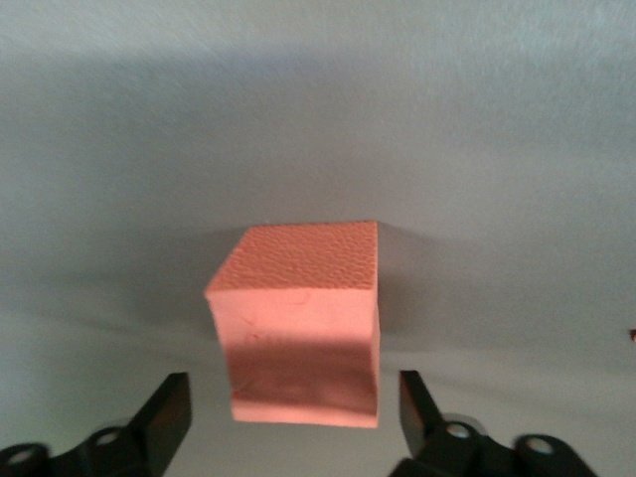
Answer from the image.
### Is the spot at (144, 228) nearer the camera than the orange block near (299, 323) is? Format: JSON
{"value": false}

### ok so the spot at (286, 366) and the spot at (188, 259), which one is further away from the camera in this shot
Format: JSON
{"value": "spot at (188, 259)"}

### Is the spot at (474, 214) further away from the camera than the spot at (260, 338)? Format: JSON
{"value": true}

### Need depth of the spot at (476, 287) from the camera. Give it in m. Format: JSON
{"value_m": 0.190}

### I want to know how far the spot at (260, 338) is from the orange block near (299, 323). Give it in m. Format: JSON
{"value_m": 0.018}

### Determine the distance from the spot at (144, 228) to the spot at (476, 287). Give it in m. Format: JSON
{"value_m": 0.173}

